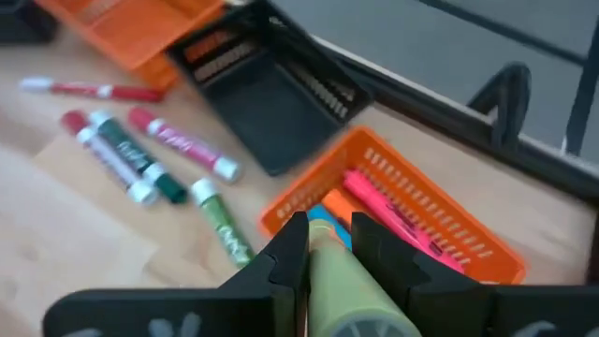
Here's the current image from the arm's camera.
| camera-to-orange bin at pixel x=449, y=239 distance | 0.236 metres |
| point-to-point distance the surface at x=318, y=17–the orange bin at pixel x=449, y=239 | 1.556 metres |
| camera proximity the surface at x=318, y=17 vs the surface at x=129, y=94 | the surface at x=129, y=94 |
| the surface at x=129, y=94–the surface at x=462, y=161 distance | 0.330 metres |
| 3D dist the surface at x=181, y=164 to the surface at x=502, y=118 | 0.300 metres |
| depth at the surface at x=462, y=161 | 0.291 metres |
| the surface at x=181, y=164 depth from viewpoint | 0.279 metres |
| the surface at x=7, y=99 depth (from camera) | 0.296 metres |
